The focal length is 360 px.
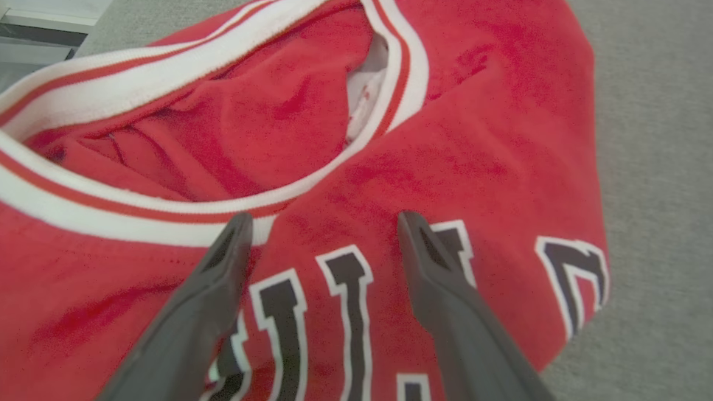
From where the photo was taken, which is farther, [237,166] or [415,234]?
[237,166]

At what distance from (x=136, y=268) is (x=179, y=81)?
3.32 inches

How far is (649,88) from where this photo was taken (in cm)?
18.9

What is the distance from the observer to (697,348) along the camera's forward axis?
0.433 feet

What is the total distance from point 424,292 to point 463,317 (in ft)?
0.044

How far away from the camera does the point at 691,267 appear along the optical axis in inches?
5.71

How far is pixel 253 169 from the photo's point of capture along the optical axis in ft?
0.441

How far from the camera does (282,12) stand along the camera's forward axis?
159 millimetres

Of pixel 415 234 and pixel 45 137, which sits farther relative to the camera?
pixel 45 137

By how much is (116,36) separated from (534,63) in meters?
0.238

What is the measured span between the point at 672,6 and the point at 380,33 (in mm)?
201

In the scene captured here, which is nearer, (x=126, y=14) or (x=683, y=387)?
(x=683, y=387)

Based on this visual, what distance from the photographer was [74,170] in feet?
0.389

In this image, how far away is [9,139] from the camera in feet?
0.341

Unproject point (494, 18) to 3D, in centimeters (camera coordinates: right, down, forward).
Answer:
(5.7, -7.7, 15.6)

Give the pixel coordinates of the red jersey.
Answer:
(498, 101)

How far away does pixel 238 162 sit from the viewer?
0.444 ft

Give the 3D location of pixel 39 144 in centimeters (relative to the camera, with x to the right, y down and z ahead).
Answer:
(-12.5, -2.3, 12.7)
